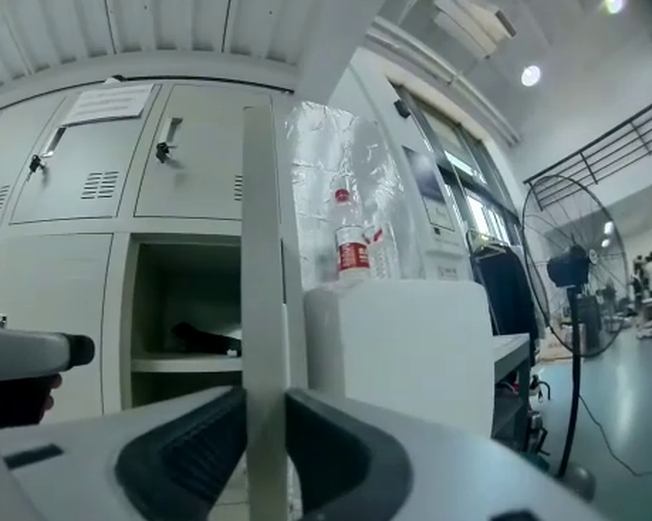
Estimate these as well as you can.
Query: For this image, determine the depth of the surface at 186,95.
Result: 0.395 m
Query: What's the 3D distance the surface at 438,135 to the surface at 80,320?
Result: 4.221 m
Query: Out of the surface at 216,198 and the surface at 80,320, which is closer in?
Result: the surface at 80,320
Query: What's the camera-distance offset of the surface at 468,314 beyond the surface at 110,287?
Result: 0.261 m
